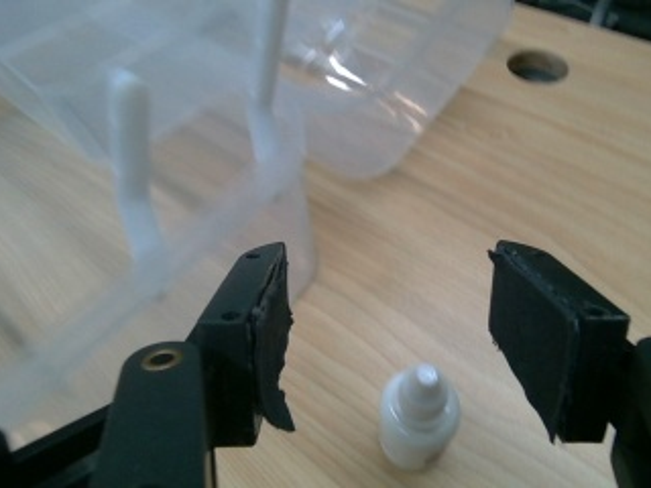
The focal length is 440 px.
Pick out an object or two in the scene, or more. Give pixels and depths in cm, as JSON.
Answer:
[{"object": "box wall", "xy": [175, 204], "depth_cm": 30.1}, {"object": "little white bottle", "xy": [416, 417], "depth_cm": 14.7}]

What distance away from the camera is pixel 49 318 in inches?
10.17

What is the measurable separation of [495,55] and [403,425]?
335 mm

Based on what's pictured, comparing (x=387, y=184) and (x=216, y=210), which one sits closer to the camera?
(x=216, y=210)

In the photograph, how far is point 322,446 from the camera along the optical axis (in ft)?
0.668

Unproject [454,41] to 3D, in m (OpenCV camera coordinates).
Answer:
(0.116, -0.181, 0.387)

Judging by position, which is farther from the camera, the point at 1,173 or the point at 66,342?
the point at 1,173

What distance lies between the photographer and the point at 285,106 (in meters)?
0.177

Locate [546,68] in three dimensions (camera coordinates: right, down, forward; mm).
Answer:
(190, -151, 367)

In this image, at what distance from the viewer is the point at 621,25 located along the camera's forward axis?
4.874 feet

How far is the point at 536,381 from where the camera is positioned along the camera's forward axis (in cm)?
7.8

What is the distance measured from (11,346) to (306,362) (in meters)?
0.163

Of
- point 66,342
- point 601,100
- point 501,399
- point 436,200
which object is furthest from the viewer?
point 601,100

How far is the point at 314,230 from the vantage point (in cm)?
27.7

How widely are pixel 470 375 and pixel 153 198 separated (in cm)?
23.0

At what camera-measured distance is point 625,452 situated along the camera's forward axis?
6.3 centimetres

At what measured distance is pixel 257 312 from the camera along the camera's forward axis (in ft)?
0.245

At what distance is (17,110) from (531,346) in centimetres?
43.9
